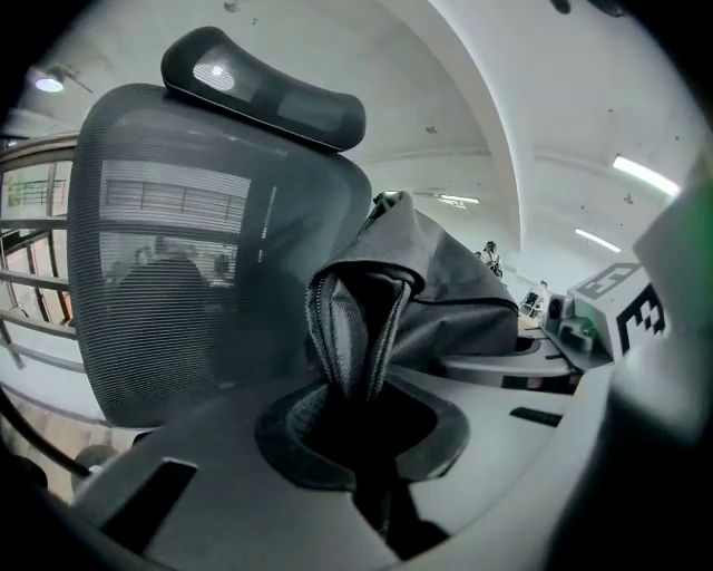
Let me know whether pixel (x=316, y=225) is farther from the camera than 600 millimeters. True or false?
False
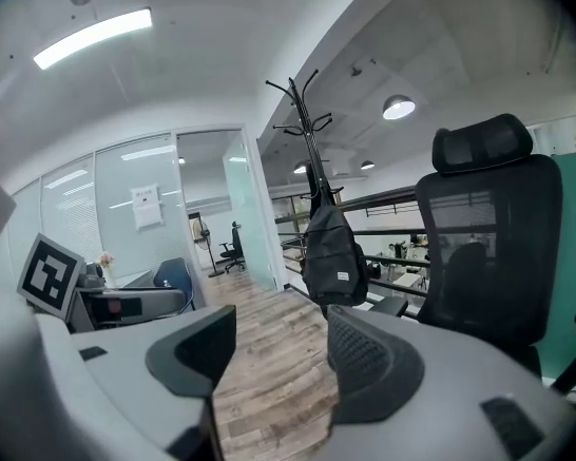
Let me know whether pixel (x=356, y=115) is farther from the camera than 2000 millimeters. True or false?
True
